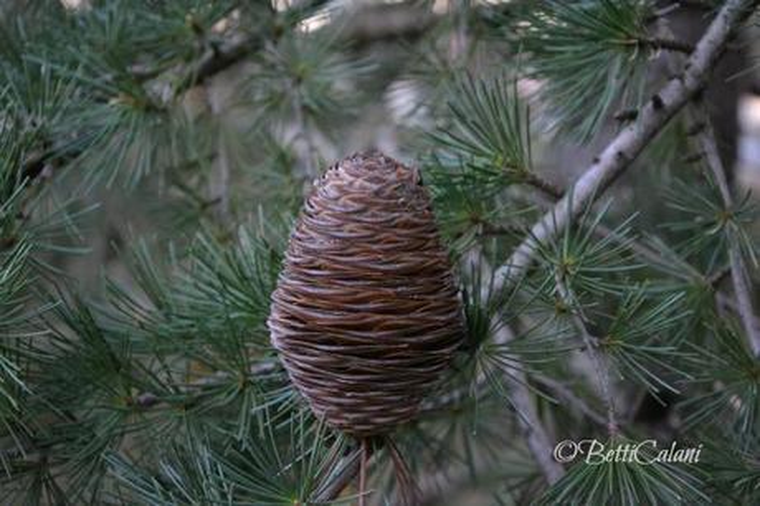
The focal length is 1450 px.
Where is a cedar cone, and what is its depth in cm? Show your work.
Pixel: (367, 296)
Endpoints: (364, 435), (370, 154)
Apparent size = √((370 - 364)² + (435 - 154)²) = 281 px
Physical size ≈ 9.0 cm
Distance from the camera = focal length × physical size / apparent size = 1450 × 9.0 / 281 = 46.4 cm
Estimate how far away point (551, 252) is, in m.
0.512
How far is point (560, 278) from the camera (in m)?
0.503
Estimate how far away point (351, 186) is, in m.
0.467
